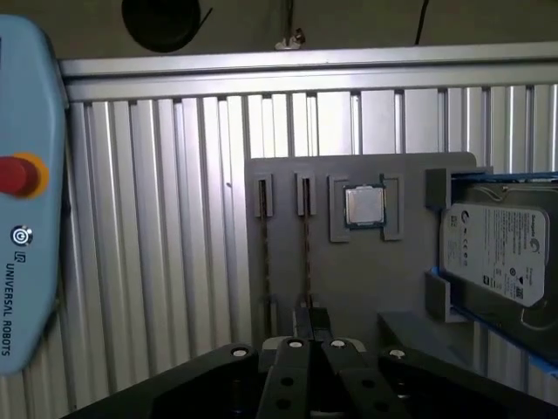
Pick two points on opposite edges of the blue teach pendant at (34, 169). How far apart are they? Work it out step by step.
Real span: about 26.9 cm
Endpoints: (34, 24), (34, 351)
Span in the image = 351 - 24 = 327 px
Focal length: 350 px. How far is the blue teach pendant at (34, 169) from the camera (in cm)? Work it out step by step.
Depth = focal length * real span / span in the image = 350 * 26.9 / 327 = 28.8 cm
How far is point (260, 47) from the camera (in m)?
1.087
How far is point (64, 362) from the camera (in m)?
0.321
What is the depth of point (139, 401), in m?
0.082
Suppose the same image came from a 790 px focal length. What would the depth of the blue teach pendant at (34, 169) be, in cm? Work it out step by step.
Depth = focal length * real span / span in the image = 790 * 26.9 / 327 = 65.0 cm
